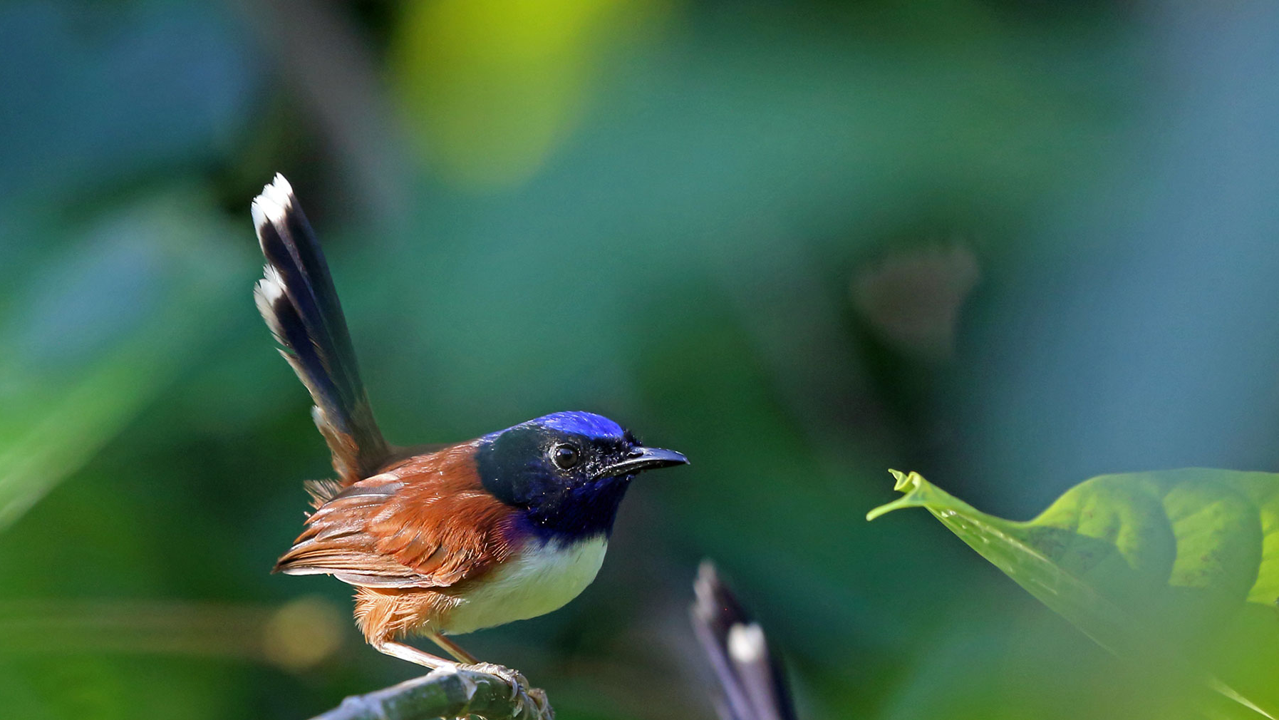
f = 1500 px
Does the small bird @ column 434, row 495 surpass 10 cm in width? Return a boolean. False
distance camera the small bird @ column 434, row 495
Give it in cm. Roughly 26.6 cm from the viewpoint.
